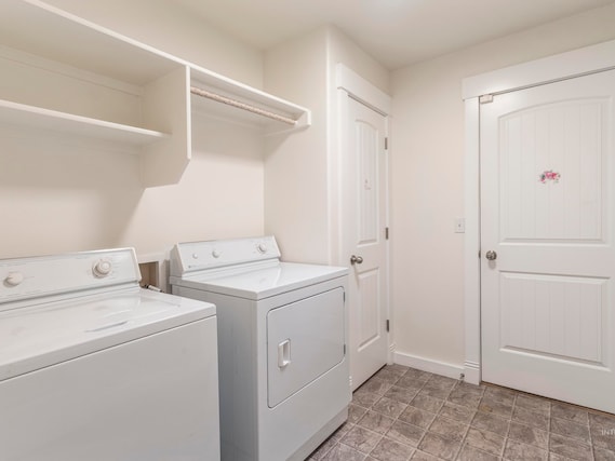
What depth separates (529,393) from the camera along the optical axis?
2123 mm

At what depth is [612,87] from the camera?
71.9 inches

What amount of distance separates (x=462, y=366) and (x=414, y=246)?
93cm

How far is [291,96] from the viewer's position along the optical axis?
2201 mm

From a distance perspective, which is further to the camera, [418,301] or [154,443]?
[418,301]

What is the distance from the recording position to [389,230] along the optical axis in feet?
8.73

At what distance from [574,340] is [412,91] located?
202 centimetres

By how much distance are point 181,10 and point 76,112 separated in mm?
845

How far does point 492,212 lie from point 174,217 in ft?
6.66

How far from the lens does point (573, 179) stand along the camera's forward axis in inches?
76.7

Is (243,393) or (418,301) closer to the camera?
(243,393)

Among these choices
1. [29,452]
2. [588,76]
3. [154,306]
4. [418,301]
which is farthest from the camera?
[418,301]

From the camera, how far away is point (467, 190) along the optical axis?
2.30 metres

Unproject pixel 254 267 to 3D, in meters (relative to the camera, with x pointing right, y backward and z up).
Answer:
(-0.31, -1.96, -0.22)

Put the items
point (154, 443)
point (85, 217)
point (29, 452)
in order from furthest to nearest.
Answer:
point (85, 217), point (154, 443), point (29, 452)

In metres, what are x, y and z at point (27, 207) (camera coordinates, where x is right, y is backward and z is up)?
(-1.13, -1.39, 0.09)

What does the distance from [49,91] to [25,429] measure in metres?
1.29

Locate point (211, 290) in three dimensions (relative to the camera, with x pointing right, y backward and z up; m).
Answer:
(-0.43, -1.52, -0.27)

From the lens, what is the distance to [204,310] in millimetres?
1167

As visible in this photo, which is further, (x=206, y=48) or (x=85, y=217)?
(x=206, y=48)

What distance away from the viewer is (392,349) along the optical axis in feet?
8.80

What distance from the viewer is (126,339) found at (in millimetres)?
965

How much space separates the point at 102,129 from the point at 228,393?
4.01ft
